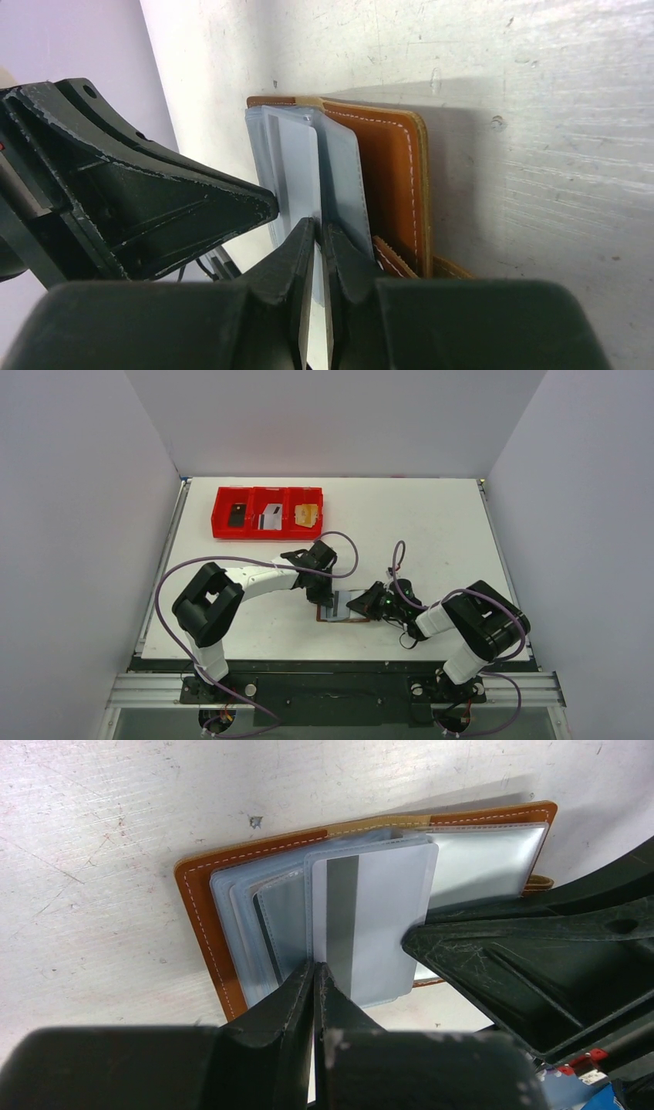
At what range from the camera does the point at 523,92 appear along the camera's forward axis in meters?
0.07

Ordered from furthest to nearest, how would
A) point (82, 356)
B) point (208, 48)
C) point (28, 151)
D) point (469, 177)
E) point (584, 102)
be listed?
1. point (208, 48)
2. point (28, 151)
3. point (469, 177)
4. point (584, 102)
5. point (82, 356)

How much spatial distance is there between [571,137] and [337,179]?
0.249ft

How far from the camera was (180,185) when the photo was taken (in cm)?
16.2

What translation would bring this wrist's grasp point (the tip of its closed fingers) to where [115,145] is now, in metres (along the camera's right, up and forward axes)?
(-0.092, 0.036, 0.002)

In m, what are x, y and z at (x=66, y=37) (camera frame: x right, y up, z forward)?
(-0.449, 0.255, 0.576)

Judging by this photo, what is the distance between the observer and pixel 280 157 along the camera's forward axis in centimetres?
17.0

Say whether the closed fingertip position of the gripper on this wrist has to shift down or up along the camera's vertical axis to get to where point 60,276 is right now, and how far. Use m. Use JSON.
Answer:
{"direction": "down", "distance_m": 0.022}

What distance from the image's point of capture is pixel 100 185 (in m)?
0.15

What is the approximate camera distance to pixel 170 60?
474 mm

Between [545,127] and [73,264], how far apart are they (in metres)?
0.18

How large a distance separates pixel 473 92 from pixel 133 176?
14.6 centimetres

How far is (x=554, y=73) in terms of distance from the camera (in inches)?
2.66

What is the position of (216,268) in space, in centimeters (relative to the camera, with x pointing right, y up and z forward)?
(-17.7, -13.8, 54.7)

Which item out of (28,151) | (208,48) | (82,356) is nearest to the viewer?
(82,356)

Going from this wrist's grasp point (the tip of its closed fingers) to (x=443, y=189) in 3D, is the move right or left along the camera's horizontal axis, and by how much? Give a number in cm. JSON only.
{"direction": "right", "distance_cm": 3.9}

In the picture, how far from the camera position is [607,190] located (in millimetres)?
65

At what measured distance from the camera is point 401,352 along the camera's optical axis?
33 millimetres

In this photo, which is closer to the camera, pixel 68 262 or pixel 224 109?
pixel 68 262

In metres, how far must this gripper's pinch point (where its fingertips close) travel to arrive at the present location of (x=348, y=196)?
0.03

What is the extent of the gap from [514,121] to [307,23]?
9.9cm

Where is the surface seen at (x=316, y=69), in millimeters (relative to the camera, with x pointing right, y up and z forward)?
(-3, 50, 145)

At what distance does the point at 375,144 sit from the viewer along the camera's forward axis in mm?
111

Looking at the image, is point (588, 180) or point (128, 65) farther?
point (128, 65)

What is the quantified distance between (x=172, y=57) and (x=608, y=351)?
0.52m

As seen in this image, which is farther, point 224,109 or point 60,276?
point 224,109

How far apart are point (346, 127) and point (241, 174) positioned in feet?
0.66
